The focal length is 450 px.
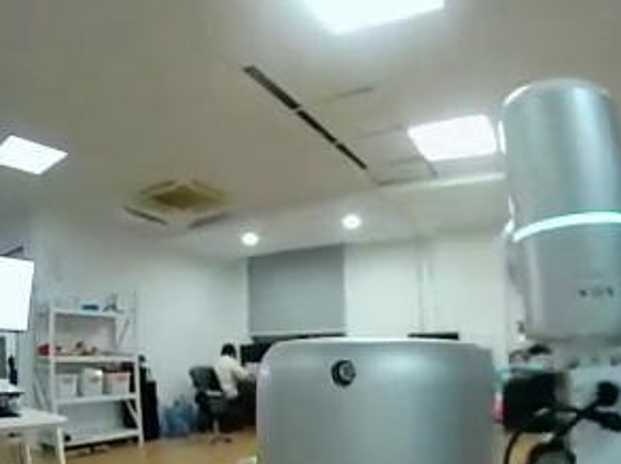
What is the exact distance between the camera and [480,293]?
15.636 feet

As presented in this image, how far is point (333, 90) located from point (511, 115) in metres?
2.662

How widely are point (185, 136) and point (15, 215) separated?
9.284 ft

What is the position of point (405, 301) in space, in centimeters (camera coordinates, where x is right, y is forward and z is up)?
(110.9, 510.8, -81.1)

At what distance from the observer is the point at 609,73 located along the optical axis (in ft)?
7.471

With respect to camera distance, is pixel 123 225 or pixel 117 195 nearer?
pixel 117 195

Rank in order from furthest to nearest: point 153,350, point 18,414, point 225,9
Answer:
1. point 153,350
2. point 225,9
3. point 18,414

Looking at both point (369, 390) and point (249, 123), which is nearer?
point (369, 390)

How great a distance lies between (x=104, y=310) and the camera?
4634mm

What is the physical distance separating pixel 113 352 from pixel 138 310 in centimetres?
64.6

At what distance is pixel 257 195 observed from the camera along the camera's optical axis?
4.589 m

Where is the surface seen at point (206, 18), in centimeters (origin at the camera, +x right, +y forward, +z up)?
(-57.0, 212.4, 112.6)

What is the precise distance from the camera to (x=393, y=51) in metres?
2.420

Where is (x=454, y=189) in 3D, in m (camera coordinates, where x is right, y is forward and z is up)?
(1.376, 4.194, 0.435)

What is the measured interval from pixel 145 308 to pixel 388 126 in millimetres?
3598

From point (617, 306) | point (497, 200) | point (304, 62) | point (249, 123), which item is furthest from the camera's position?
point (497, 200)

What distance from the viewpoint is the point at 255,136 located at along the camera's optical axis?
3401mm

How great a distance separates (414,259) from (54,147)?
4030mm

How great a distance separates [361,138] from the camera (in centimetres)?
345.1

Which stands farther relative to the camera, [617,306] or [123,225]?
[123,225]

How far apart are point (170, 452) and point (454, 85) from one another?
4.123 metres

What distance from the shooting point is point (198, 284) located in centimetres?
580.6

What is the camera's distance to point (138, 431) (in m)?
4.416
